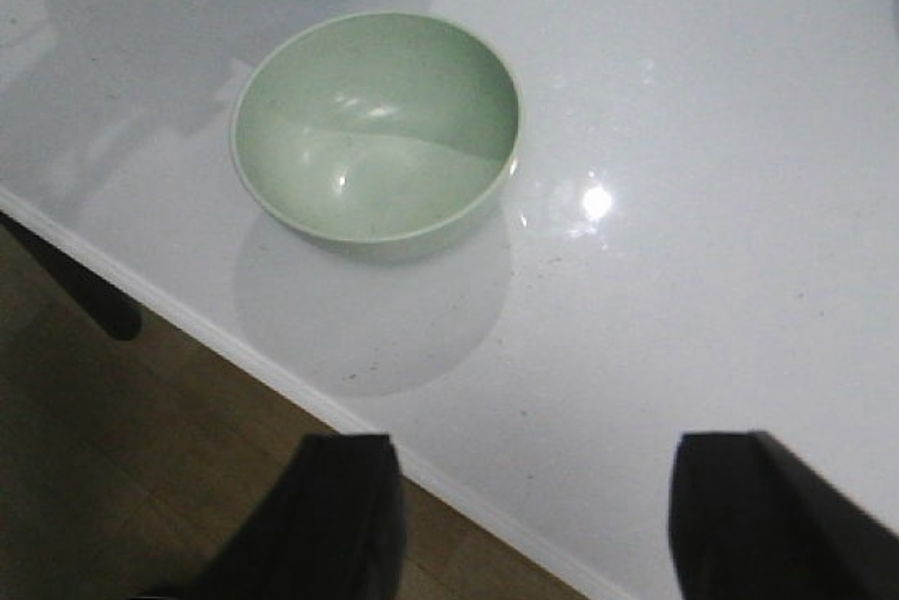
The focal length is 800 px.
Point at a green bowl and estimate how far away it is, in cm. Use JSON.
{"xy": [376, 125], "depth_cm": 42.6}
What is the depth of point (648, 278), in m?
0.398
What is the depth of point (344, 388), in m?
0.373
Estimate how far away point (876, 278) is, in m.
0.397
